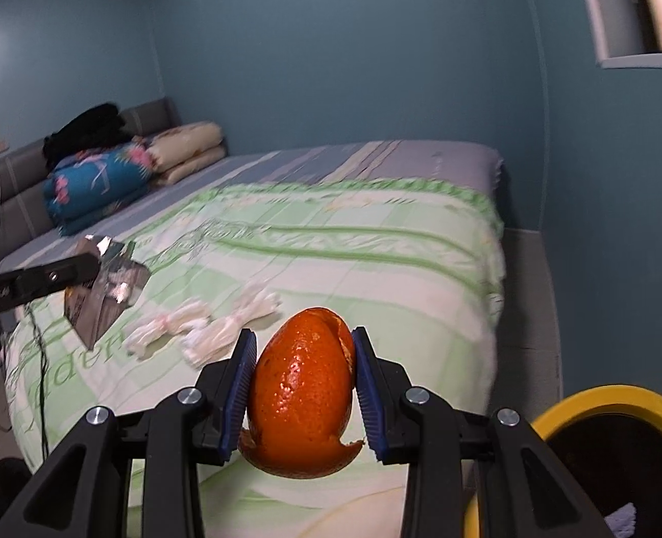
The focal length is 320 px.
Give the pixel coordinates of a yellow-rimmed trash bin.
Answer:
(626, 409)

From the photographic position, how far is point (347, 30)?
4.328ft

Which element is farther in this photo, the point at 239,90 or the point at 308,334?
the point at 239,90

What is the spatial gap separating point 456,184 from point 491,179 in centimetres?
32.3

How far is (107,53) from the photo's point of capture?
4.954 feet

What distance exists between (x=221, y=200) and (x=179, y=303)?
56.9 cm

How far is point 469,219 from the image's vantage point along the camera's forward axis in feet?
1.900

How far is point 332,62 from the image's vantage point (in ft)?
4.795

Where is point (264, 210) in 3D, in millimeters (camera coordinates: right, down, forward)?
(-176, -154, 806)

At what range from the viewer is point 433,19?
1105 millimetres

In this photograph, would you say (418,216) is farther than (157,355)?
Yes

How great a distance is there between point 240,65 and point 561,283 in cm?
214.1

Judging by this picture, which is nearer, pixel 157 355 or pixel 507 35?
pixel 157 355

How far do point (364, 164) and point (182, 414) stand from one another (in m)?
1.245

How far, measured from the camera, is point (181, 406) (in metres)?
0.071

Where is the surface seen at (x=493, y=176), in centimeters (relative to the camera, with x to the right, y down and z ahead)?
(65.6, -35.6, 109.4)

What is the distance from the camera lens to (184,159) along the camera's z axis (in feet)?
5.684

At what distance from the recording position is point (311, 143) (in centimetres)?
181.2
